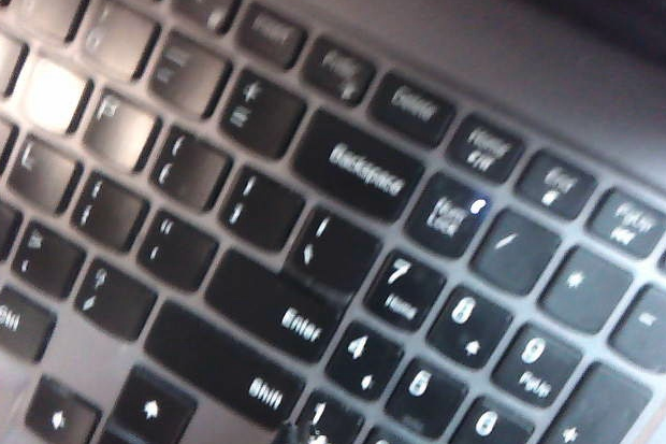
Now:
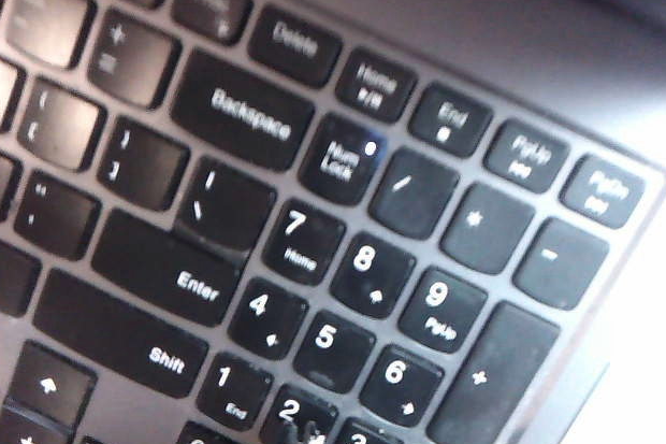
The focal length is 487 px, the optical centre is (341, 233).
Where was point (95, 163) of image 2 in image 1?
[217, 207]
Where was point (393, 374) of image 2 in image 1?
[484, 425]
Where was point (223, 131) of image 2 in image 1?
[338, 184]
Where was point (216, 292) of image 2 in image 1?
[317, 334]
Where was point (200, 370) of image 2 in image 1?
[295, 406]
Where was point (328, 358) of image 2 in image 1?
[420, 404]
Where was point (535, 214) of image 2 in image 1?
[635, 279]
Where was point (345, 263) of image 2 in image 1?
[443, 314]
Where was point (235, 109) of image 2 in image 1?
[351, 164]
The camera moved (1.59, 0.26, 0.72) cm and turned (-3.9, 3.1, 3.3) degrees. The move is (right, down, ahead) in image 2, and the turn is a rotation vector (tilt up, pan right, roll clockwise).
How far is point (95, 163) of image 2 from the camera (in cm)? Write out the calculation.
In image 1: (217, 207)
Lens distortion: small
Corrected for the turn = (217, 207) rotated by (3.9, -3.1, -3.3) degrees = (185, 181)
Shift in x = 185 - 95 = 90 px
Pixels from centre = 185 - 341 = -156 px
Depth = (focal length * move right - pixels from centre * move ahead) / shift = (487 * 1.59 - (-156) * 0.72) / 90 = (774.33 - (-112.32)) / 90 = 886.65 / 90 = 9.9 cm
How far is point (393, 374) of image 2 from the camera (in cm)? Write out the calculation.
In image 1: (484, 425)
Lens distortion: small
Corrected for the turn = (484, 425) rotated by (3.9, -3.1, -3.3) degrees = (462, 378)
Shift in x = 462 - 393 = 69 px
Pixels from centre = 462 - 341 = 121 px
Depth = (focal length * move right - pixels from centre * move ahead) / shift = (487 * 1.59 - 121 * 0.72) / 69 = (774.33 - 87.12) / 69 = 687.21 / 69 = 10.0 cm
